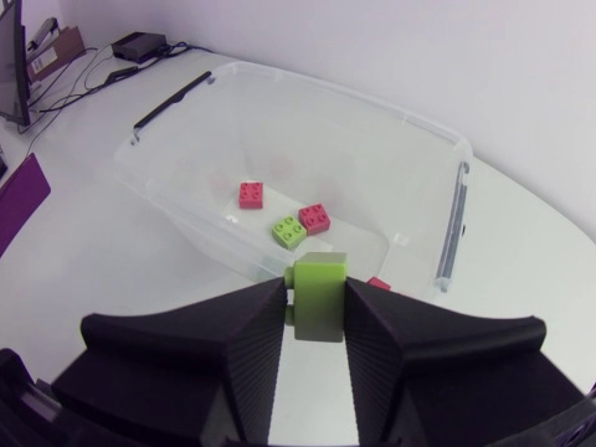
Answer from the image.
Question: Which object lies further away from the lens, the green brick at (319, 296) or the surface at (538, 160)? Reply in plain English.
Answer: Between the green brick at (319, 296) and the surface at (538, 160), the greater distance from the camera belongs to the surface at (538, 160).

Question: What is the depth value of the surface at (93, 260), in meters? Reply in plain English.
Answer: From the viewpoint of this photo, the surface at (93, 260) is 0.340 meters away.

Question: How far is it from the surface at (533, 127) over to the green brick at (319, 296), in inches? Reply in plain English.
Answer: Straight-line distance, the surface at (533, 127) to the green brick at (319, 296): 20.4 inches.

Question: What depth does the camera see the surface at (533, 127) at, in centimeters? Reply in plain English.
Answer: In camera coordinates, the surface at (533, 127) has a depth of 35.2 centimeters.

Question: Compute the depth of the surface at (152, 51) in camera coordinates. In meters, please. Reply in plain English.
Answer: The estimated depth of the surface at (152, 51) from the camera is 0.685 meters.

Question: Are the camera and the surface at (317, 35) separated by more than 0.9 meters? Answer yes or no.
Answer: no

